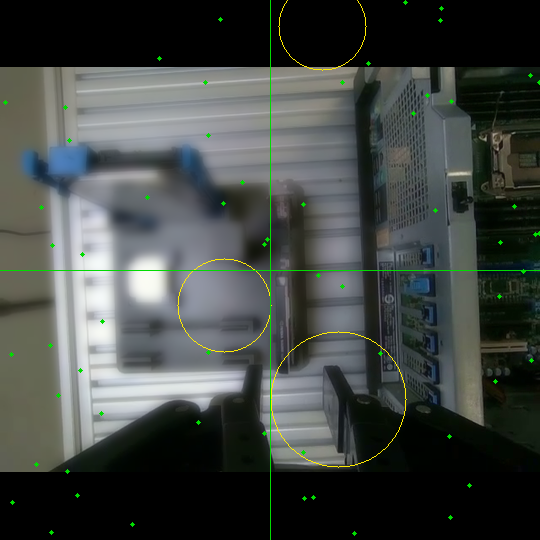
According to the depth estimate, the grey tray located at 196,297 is 37.4 centimeters from the camera.
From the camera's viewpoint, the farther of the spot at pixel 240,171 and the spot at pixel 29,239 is the spot at pixel 29,239.
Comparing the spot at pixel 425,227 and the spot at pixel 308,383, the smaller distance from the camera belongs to the spot at pixel 425,227.
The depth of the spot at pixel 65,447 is 38.8 centimeters.
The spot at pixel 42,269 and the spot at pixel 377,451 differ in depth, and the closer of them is the spot at pixel 377,451.
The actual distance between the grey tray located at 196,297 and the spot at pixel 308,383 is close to 16.0 centimeters.
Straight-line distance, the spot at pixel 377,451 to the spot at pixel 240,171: 34.5 centimeters.
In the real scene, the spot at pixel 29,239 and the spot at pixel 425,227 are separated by 143.4 centimeters, point to point.
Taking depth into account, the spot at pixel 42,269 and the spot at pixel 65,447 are 107.2 centimeters apart.
